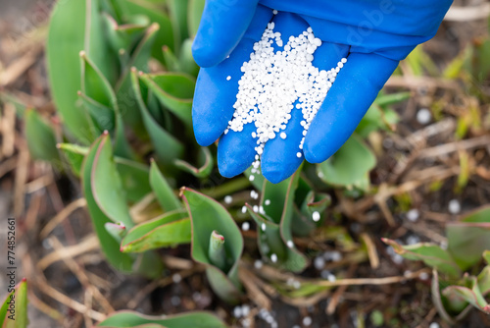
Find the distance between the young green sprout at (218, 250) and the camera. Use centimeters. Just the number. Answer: 42.7
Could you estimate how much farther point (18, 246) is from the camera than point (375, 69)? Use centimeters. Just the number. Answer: 14.3
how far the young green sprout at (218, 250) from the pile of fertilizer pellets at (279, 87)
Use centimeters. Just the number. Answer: 10.3
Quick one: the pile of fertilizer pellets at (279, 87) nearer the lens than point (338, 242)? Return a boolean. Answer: True
